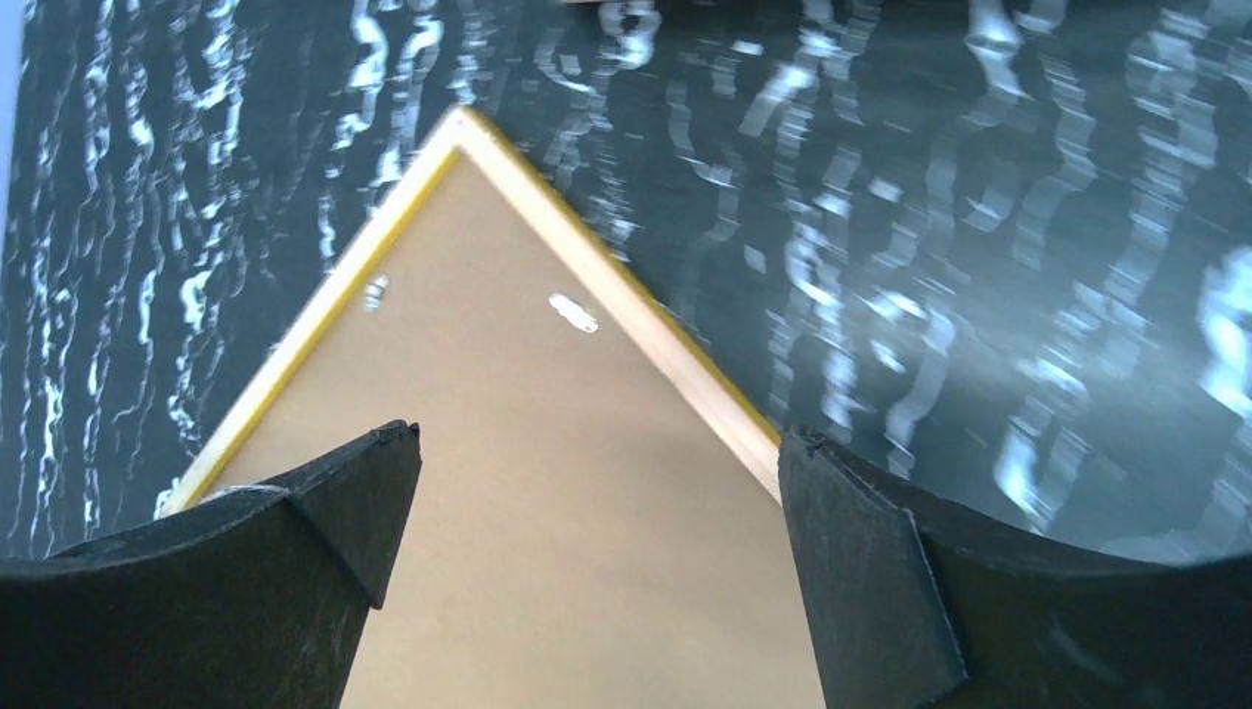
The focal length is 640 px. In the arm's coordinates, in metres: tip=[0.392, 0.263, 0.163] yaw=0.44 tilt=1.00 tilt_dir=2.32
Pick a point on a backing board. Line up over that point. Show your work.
Backing board: pixel (597, 590)
Spot straight below the gripper: (740, 418)
Offset right in the image ≈ -0.072 m
Offset up in the image ≈ -0.083 m
Image right, in the arm's axes = (cos(yaw), sin(yaw)) = (cos(0.44), sin(0.44)) = (0.905, 0.426)
Image up, in the arm's axes = (-sin(yaw), cos(yaw)) = (-0.426, 0.905)
Move = offset right · image right + offset up · image up = -0.072 · (0.905, 0.426) + (-0.083) · (-0.426, 0.905) = (-0.030, -0.106) m
New position = tip + move = (0.392, 0.263) + (-0.030, -0.106) = (0.362, 0.157) m
Length of the move = √((-0.030)² + (-0.106)²) = 0.110 m
Lined up before the move (within 0.02 m)? 0.110 ≥ 0.02, so no
